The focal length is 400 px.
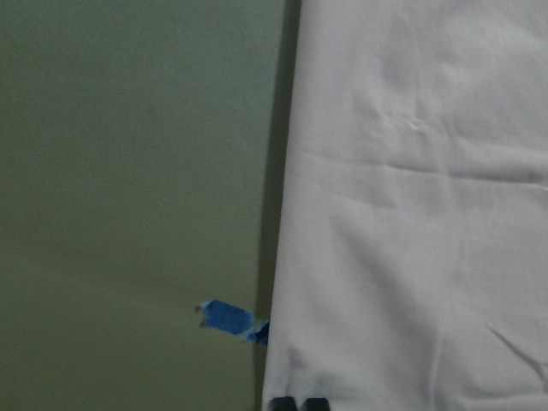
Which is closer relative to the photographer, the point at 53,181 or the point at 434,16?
the point at 53,181

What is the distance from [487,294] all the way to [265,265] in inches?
4.14

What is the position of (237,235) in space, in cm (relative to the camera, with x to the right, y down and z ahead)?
(-1.4, 1.1, 15.5)

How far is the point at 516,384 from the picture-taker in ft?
0.596

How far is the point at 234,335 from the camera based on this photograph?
153 millimetres

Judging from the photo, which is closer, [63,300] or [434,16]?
[63,300]

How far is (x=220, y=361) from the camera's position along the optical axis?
15.1cm

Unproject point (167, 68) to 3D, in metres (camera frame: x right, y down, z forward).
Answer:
(-0.041, -0.053, 0.152)

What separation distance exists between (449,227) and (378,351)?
0.063 meters

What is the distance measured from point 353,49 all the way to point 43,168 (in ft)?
0.430

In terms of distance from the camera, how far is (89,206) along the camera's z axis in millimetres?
144

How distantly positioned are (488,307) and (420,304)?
36 mm

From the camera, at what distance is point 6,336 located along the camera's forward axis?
0.448ft

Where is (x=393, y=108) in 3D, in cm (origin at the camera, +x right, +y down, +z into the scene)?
(5.2, -4.4, 17.4)

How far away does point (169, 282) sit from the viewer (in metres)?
0.149

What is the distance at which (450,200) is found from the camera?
0.586 ft

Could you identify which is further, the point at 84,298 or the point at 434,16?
the point at 434,16

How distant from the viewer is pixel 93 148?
145 mm

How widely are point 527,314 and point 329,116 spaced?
5.10 inches

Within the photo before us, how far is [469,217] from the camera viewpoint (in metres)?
0.180
